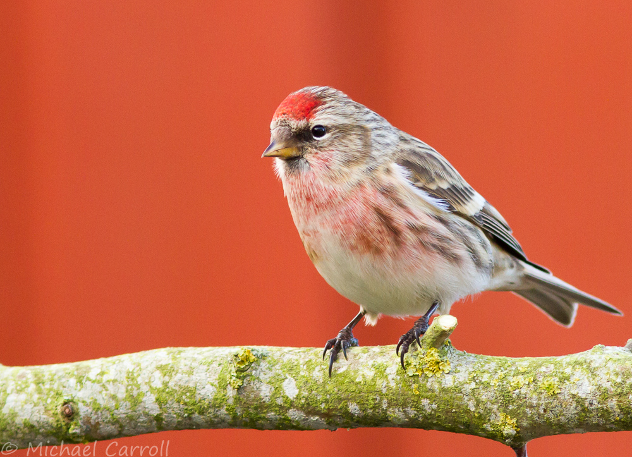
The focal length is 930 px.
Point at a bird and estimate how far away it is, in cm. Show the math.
Location: (396, 220)
Edge pixels: (270, 126), (568, 326)
Size in pixels = sqrt((568 - 270)^2 + (326 - 126)^2) = 359 px
Physical size: about 10.7 cm
Depth = focal length * physical size / size in pixels = 930 * 10.7 / 359 = 27.7 cm
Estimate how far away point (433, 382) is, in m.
0.229
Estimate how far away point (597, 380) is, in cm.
21.4
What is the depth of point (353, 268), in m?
0.270
